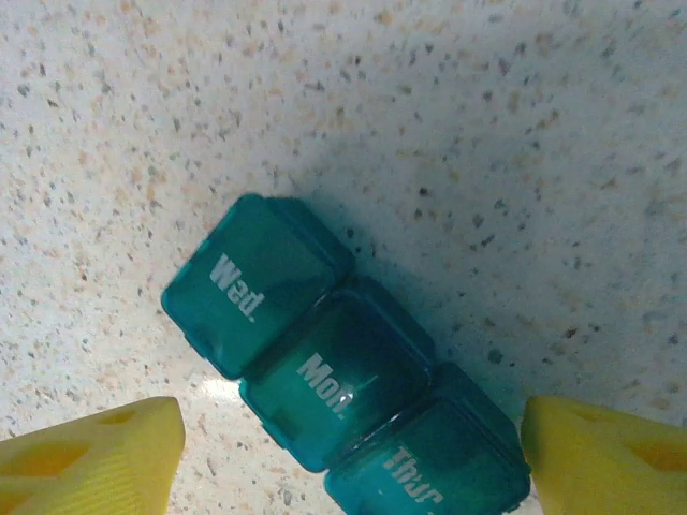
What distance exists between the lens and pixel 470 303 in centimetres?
10.3

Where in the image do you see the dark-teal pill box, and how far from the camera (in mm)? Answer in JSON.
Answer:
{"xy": [322, 354], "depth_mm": 90}

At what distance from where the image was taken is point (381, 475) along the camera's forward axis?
9.4 centimetres

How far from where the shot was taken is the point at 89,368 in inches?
5.56

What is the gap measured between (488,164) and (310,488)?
0.10 meters

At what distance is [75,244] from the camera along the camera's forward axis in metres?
0.13

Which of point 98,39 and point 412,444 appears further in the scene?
point 98,39

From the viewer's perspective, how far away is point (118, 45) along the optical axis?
119 mm

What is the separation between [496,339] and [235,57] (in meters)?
0.10

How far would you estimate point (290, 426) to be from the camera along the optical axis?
9.4 cm

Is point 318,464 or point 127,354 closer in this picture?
point 318,464

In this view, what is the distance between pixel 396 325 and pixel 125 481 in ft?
0.19

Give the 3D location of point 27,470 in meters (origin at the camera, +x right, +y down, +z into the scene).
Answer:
(-0.052, 0.034, 0.069)

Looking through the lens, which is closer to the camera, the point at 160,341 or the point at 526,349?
the point at 526,349

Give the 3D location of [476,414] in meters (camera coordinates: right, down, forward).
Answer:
(0.028, 0.033, 0.090)

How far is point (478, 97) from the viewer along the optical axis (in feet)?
0.31

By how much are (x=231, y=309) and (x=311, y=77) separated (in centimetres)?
6.0

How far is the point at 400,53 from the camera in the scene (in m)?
0.10
